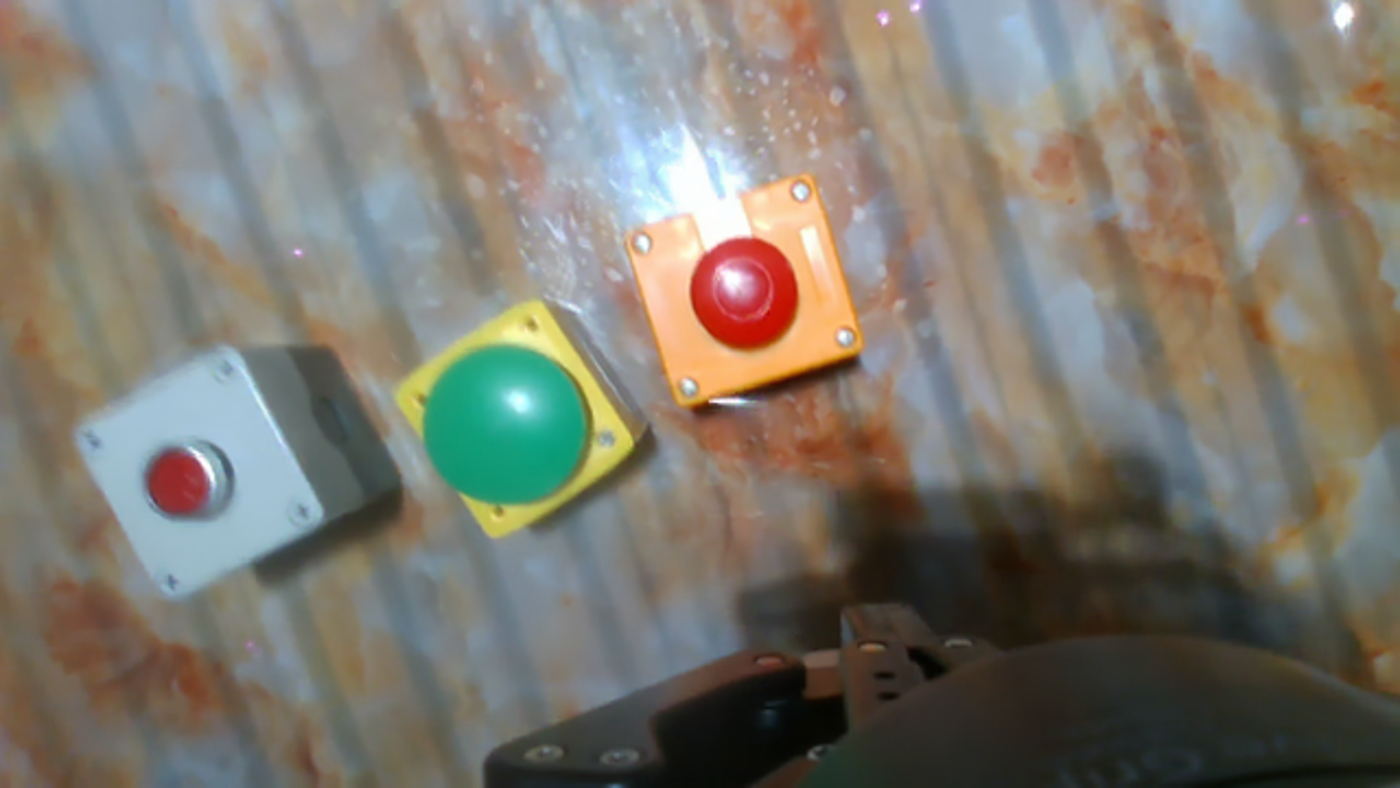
The width across the red button @ [740, 281] works out to 1.5 inches.
The physical width of the larger green button @ [508, 414] comes out to 2.3 inches.
